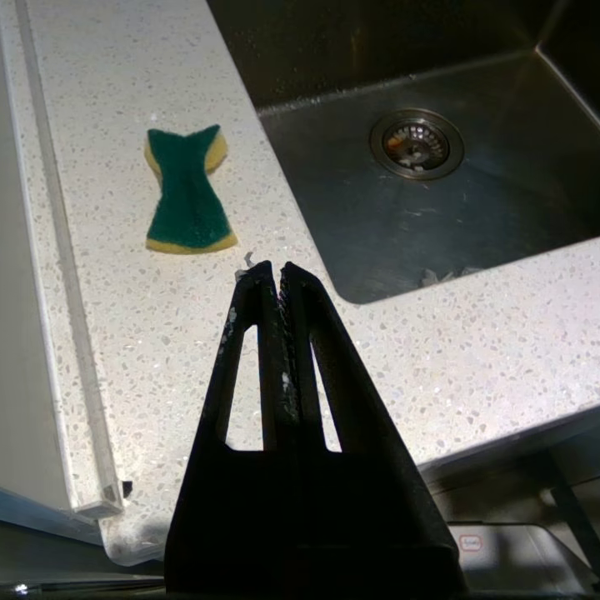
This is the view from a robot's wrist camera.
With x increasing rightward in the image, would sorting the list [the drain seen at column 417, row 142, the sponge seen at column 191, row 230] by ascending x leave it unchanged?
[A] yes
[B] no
[B] no
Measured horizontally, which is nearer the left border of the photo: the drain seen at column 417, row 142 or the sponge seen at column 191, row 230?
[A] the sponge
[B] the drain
[A] the sponge
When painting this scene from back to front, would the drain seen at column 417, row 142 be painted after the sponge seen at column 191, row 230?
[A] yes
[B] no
[B] no
